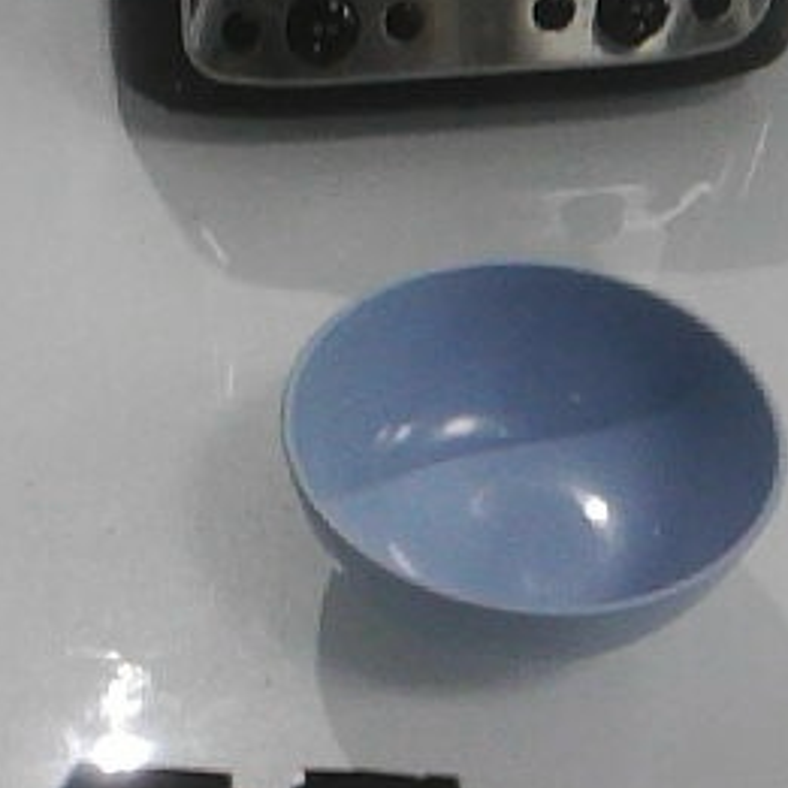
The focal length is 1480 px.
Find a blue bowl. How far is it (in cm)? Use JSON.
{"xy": [529, 442], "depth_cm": 46.1}
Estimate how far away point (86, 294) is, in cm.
52.3
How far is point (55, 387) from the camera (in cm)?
49.4
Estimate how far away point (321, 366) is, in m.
0.427
